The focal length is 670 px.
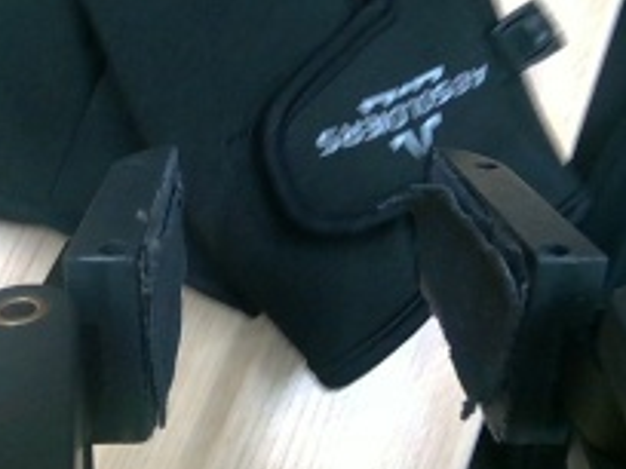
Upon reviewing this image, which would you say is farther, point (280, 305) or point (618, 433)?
point (280, 305)

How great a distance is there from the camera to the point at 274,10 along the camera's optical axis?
14.2 cm

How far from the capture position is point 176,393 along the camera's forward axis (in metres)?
0.14

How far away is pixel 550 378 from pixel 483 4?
0.353 feet

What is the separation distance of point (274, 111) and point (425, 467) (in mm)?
86

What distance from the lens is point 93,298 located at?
76mm

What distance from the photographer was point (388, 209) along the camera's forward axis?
0.14 meters

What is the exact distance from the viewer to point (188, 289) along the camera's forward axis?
0.15 m

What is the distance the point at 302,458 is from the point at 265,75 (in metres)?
0.08

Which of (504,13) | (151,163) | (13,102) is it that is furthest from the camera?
(504,13)

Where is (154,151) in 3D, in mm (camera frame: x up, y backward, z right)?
(14, -107, -26)

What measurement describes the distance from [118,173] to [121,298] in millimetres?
28

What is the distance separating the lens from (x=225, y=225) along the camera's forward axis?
0.13 metres

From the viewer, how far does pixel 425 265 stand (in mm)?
118

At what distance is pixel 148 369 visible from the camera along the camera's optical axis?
3.18 inches

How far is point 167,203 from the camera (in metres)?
0.10

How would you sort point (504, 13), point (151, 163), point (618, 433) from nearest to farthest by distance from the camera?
point (618, 433)
point (151, 163)
point (504, 13)

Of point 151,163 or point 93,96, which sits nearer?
point 151,163

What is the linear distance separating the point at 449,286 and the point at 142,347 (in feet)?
0.16

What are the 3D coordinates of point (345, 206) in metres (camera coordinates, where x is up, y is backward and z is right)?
(0.006, -0.139, 0.006)

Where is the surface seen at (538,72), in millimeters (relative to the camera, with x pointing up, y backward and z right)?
(43, -178, 59)

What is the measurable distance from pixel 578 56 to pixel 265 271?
0.11m

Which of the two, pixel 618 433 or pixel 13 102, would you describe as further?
pixel 13 102
